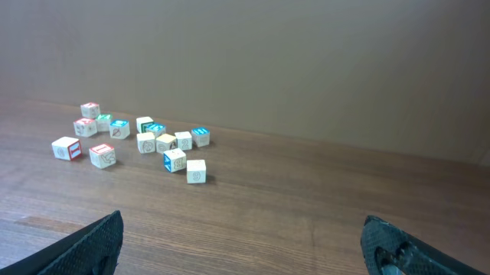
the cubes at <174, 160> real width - 4.0 centimetres.
